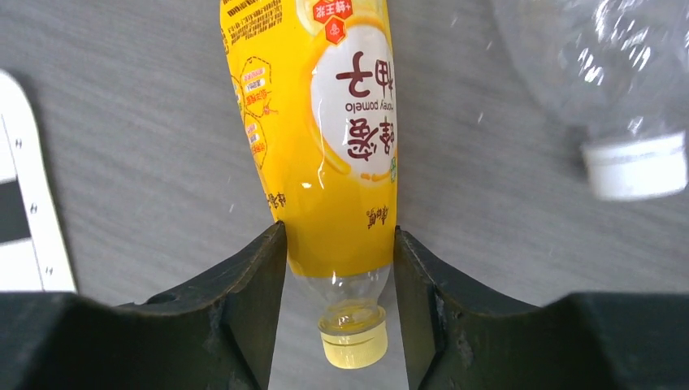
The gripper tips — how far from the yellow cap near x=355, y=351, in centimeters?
Approximately 4.9 cm.
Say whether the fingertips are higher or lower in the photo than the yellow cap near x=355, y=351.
Higher.
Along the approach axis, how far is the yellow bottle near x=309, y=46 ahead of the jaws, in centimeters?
Approximately 3.5 cm.
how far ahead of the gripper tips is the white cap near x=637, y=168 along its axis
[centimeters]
Approximately 0.9 cm.
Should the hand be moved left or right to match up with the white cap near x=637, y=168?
Right.
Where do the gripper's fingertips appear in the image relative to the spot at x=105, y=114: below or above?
Below.
